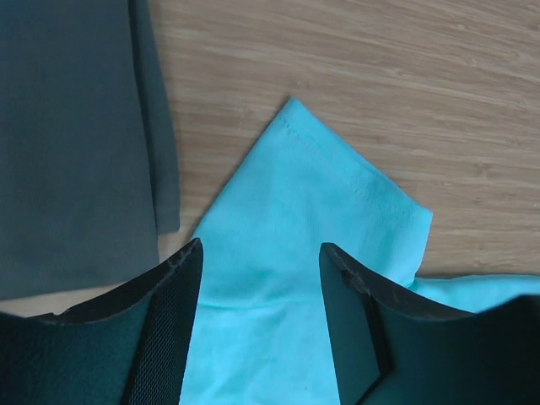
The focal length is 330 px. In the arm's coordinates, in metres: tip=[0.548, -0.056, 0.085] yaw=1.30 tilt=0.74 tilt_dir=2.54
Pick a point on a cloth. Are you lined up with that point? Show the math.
Cloth: pixel (90, 193)
Spot straight below the gripper: (234, 215)
Offset right in the image ≈ -0.076 m
Offset up in the image ≈ 0.020 m
Image right, in the arm's axes = (cos(yaw), sin(yaw)) = (cos(1.30), sin(1.30)) = (0.267, 0.964)
Image up, in the arm's axes = (-sin(yaw), cos(yaw)) = (-0.964, 0.267)
Move = offset right × image right + offset up × image up = -0.076 × (0.267, 0.964) + 0.020 × (-0.964, 0.267) = (-0.040, -0.068) m
New position = tip + move = (0.548, -0.056) + (-0.040, -0.068) = (0.508, -0.124) m
Length of the move = √((-0.040)² + (-0.068)²) = 0.079 m
Lined up (within 0.02 m)? 0.079 ≥ 0.02, so no
